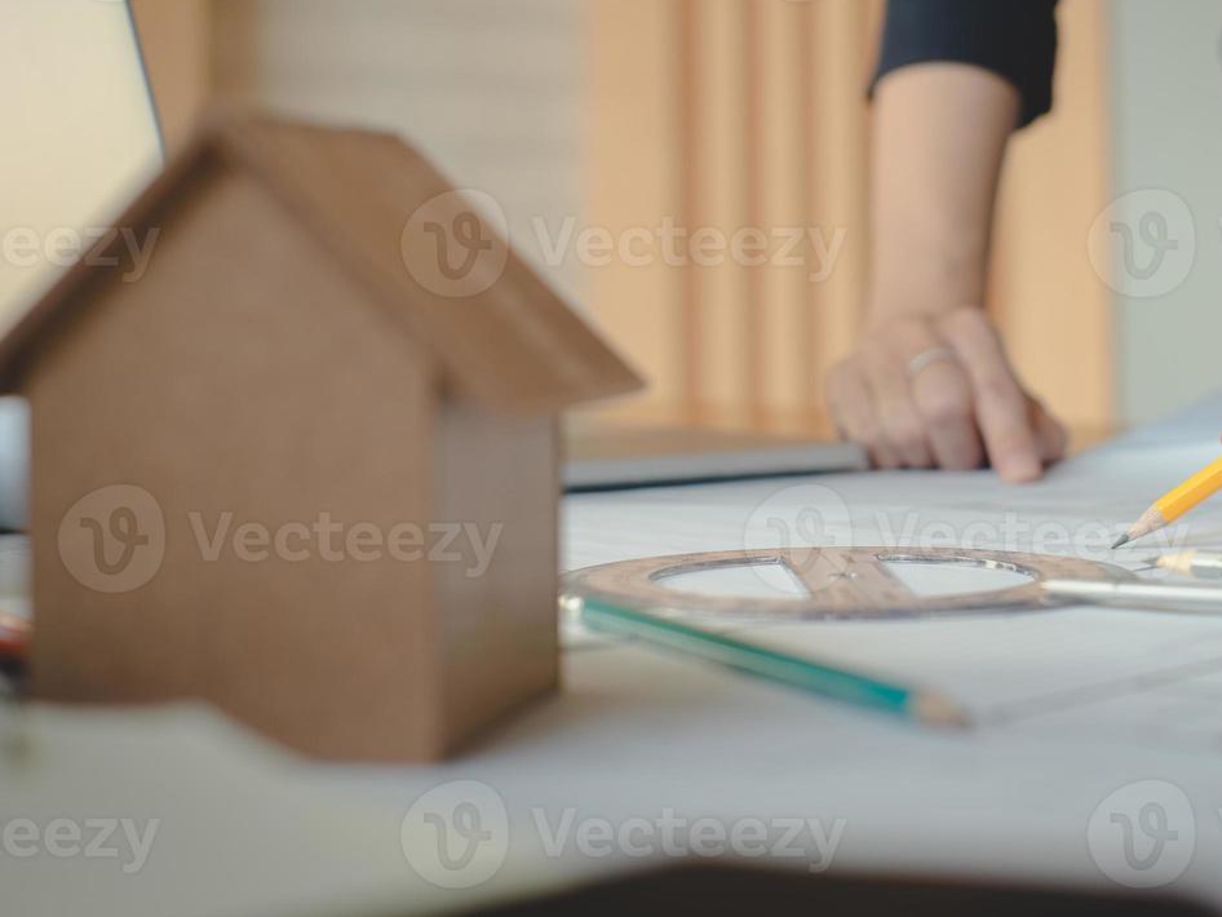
the model house roof observed depth = 42.1cm
the cardboard house model z distance from camera = 42.8cm
distance camera to the surface at (247, 248) = 43.2cm
sensor-to-surface at (116, 708) distance = 43.7cm
the surface at (239, 247) depth from viewpoint = 43.2cm
distance from camera to the surface at (253, 465) = 43.3cm
